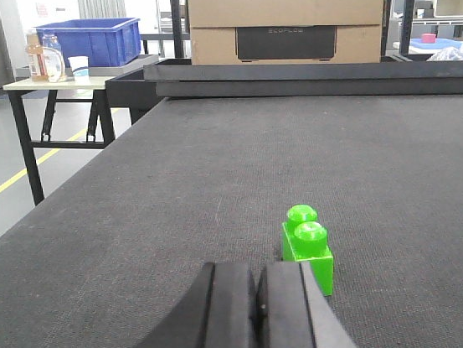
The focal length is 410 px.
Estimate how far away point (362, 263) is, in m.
0.38
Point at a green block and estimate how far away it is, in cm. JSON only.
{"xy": [304, 236], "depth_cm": 32.4}
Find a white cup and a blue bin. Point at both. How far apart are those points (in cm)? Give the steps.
White cup: pixel (79, 62), depth: about 151.1 cm
Blue bin: pixel (109, 41), depth: about 159.1 cm
Offset in the image plane: about 13.0 cm
Depth offset = 159.1 - 151.1 = 8.0 cm
Straight-line distance = sqrt(offset in the image plane^2 + depth offset^2) = sqrt(13.0^2 + 8.0^2) = 15.3 cm
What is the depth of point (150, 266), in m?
0.38
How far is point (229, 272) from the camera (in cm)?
10.2
